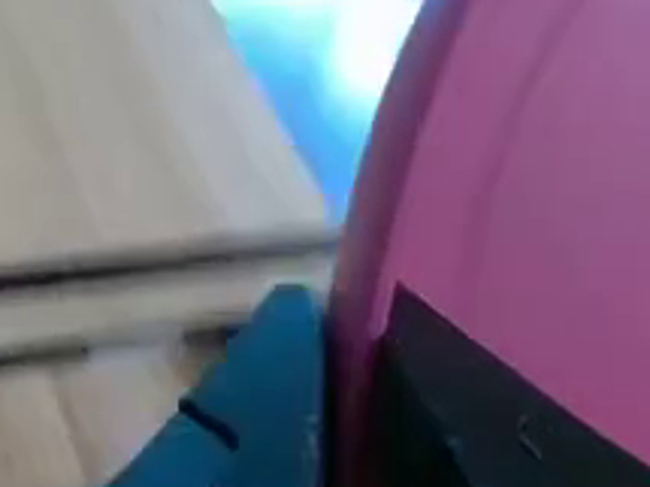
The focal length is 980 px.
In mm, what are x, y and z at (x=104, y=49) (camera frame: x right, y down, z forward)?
(-101, -88, 433)

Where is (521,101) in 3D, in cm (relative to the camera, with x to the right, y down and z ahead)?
(2.5, -1.9, 12.8)

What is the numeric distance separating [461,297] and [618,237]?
0.030 m

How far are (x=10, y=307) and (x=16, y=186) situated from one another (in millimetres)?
56

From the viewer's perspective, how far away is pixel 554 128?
13.3 cm

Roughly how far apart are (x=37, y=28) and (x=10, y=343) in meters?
0.171

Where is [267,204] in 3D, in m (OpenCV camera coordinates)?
(-0.025, -0.017, 0.409)

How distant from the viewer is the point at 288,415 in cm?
7.5

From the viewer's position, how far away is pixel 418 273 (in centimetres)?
12.4

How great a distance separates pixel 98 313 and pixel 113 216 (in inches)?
1.83

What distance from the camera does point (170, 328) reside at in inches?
13.67

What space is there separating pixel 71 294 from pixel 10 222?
3.7 centimetres

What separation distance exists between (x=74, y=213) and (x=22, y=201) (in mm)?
19

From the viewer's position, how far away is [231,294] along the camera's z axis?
0.368 metres

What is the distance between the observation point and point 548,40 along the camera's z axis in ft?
0.421

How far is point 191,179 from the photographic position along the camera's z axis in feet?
1.313

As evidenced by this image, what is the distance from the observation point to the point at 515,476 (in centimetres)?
6.7

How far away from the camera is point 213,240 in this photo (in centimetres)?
38.1
